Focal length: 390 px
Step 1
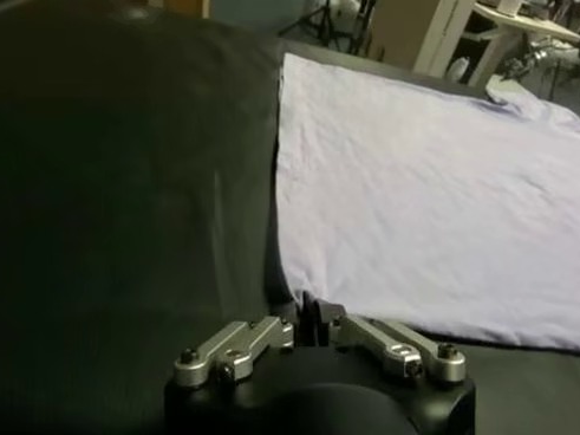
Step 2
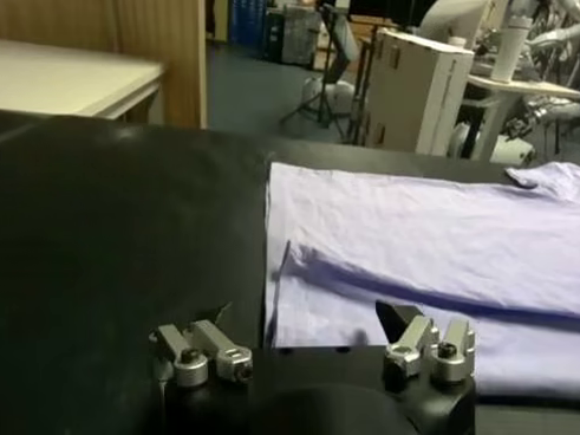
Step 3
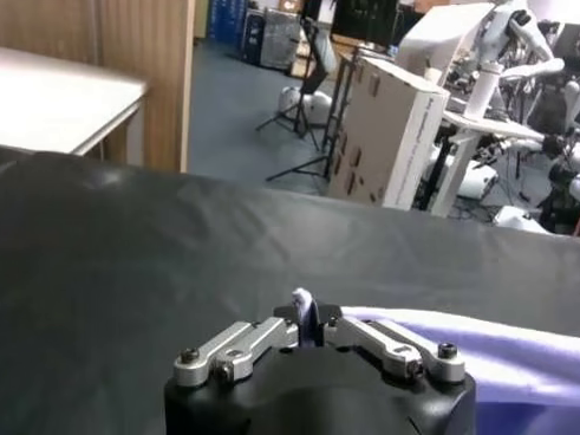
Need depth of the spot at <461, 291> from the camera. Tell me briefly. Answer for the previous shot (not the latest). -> The depth of the spot at <461, 291> is 30.1 centimetres.
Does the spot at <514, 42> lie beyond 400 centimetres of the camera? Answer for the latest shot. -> no
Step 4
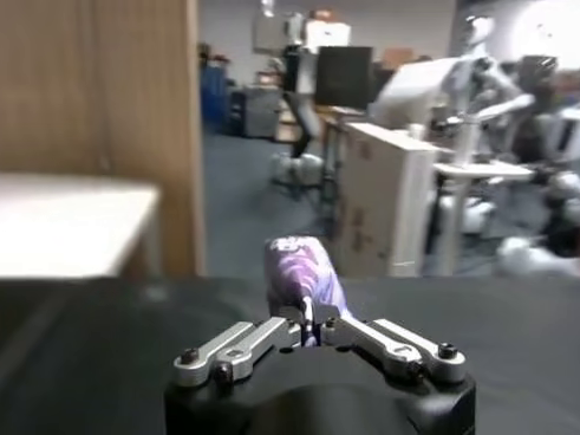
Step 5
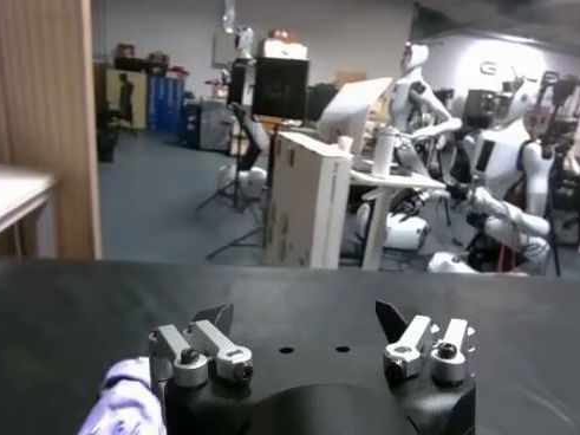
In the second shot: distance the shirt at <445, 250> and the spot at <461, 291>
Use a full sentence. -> Going straight from the shirt at <445, 250> to the spot at <461, 291> covers 6.3 centimetres.
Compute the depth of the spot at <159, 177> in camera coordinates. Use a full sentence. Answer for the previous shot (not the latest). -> Looking through the camera, the spot at <159, 177> is about 113.5 centimetres away.
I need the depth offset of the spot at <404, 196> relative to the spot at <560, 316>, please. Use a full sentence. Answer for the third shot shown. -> Relative to the camera, the spot at <404, 196> is deeper than the spot at <560, 316> by 92.8 centimetres.
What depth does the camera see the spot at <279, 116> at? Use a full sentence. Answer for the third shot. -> The z-distance from the camera to the spot at <279, 116> is 361.1 centimetres.
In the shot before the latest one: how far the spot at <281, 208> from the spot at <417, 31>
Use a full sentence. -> distance from the spot at <281, 208> to the spot at <417, 31> is roughly 557.1 centimetres
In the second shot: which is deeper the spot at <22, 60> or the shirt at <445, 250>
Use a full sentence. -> Checking the spot at <22, 60> against the shirt at <445, 250>, the farther from the camera turns out to be the spot at <22, 60>.
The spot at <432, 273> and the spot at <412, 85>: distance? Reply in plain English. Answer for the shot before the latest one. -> Straight-line distance, the spot at <432, 273> to the spot at <412, 85>: 122.9 centimetres.
